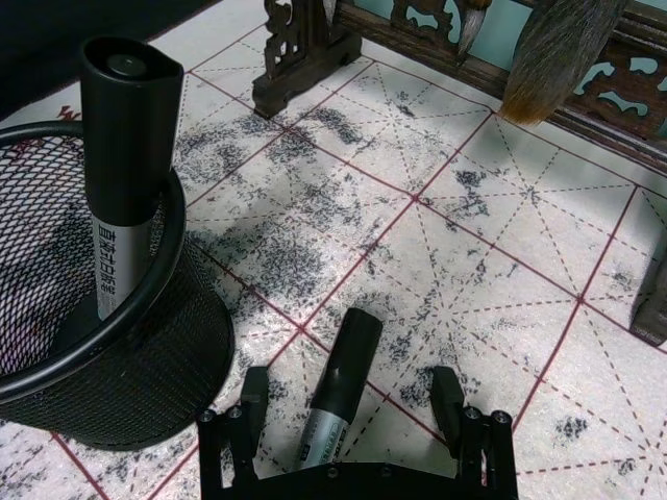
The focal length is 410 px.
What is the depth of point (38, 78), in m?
0.297
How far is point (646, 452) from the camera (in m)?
0.166
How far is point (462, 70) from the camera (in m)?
0.211
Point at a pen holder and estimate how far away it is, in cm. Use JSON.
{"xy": [119, 382], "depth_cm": 11.7}
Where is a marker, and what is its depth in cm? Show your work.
Pixel: (339, 391)
Edge pixels: (317, 385), (360, 400)
Size in the image = sqrt((360 - 317)**2 + (400 - 385)**2) = 46 px
Actual size ~ 1.9 cm
Depth = focal length * actual size / size in the image = 410 * 1.9 / 46 = 16.9 cm
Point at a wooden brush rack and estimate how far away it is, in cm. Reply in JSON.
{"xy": [304, 52], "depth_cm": 26.5}
